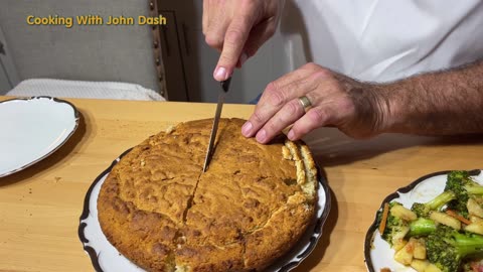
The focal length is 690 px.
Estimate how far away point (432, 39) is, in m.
1.04
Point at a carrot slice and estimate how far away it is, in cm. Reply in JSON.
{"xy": [383, 218], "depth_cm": 81.3}
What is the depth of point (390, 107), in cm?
94.1
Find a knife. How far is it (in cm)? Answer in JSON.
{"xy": [216, 121], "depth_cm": 90.3}
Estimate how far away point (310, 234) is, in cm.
81.7
